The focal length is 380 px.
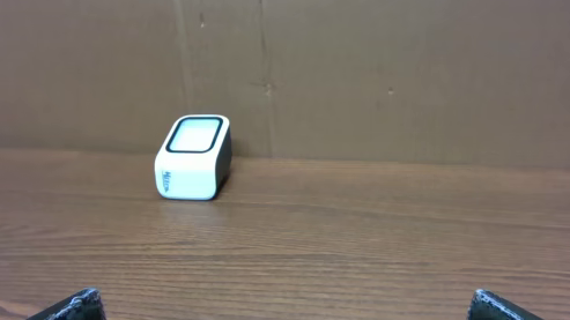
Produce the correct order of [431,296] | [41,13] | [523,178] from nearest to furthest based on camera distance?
1. [431,296]
2. [523,178]
3. [41,13]

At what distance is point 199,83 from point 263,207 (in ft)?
0.874

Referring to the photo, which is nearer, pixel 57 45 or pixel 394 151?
pixel 394 151

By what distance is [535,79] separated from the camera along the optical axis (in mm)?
530

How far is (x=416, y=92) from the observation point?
0.573m

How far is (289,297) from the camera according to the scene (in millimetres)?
351

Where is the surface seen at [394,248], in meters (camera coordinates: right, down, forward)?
(0.121, 0.098, 0.410)

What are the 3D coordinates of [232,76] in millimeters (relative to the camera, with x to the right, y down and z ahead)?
(-86, -138, 629)

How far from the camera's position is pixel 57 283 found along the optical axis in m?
0.383

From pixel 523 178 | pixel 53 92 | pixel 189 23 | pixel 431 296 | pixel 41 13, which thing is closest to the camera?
pixel 431 296

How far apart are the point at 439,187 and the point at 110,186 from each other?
50.0 cm

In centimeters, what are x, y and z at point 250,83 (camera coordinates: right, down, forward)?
(-5.7, -12.6, 62.7)

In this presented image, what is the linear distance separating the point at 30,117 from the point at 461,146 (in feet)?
2.694

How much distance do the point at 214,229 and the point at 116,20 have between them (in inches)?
16.43

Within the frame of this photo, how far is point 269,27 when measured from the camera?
1.920 feet

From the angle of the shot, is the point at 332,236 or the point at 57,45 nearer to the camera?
the point at 332,236

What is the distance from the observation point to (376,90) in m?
0.585

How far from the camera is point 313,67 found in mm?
594

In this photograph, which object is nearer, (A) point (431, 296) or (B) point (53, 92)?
(A) point (431, 296)

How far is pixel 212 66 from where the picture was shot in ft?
2.069

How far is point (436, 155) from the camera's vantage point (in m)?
0.603

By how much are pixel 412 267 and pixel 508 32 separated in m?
0.361

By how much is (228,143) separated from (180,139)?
0.072 metres
